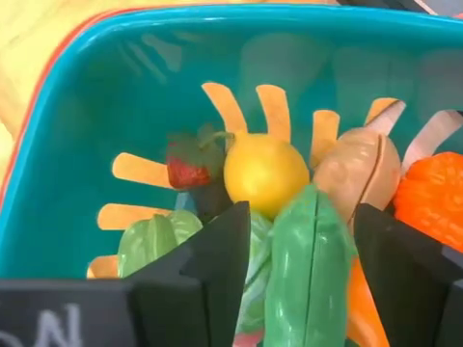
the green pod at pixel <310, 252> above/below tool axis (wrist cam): Down by 1.1 cm
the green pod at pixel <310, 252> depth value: 11.3 cm
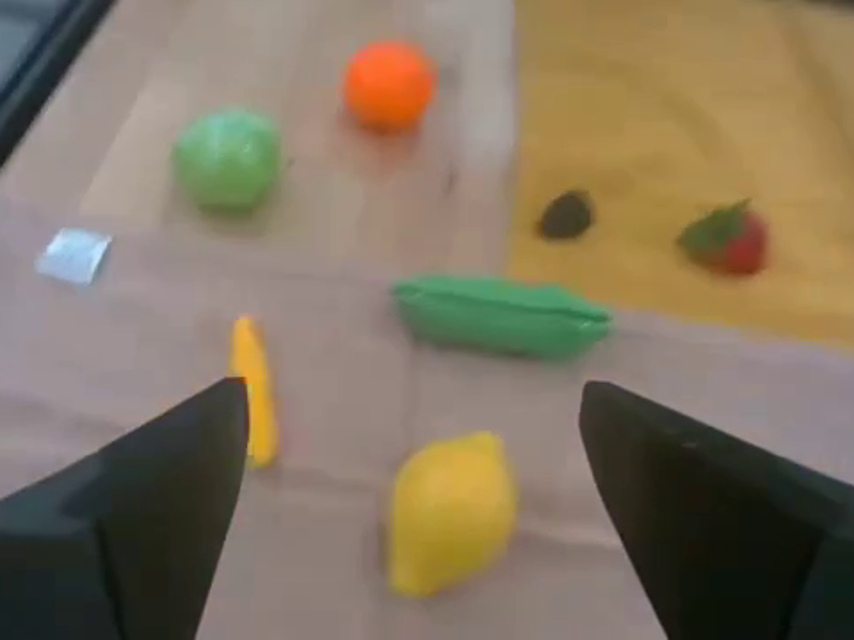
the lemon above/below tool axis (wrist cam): Down by 7.1 cm
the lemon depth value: 19.0 cm
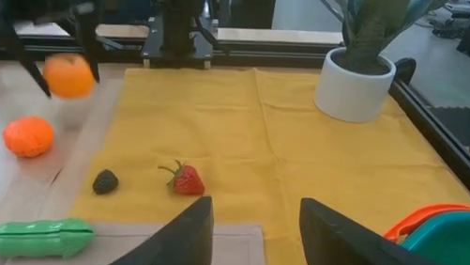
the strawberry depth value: 32.0 cm
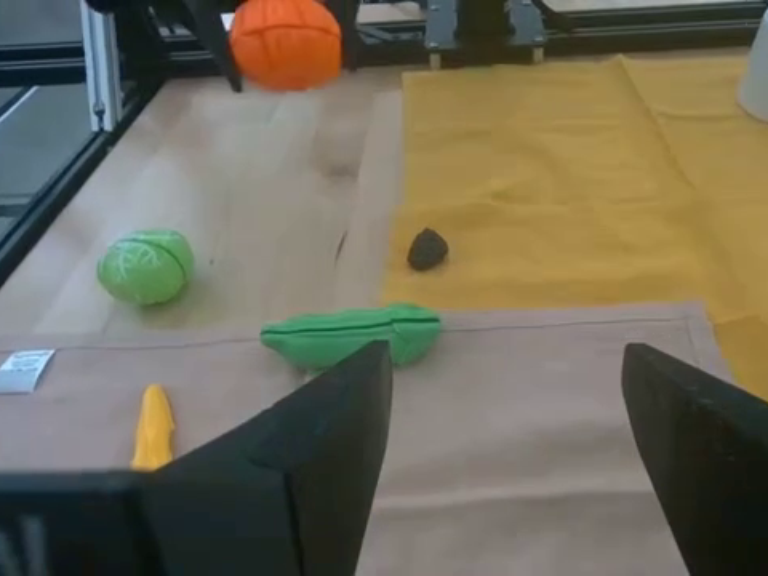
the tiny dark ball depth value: 33.7 cm
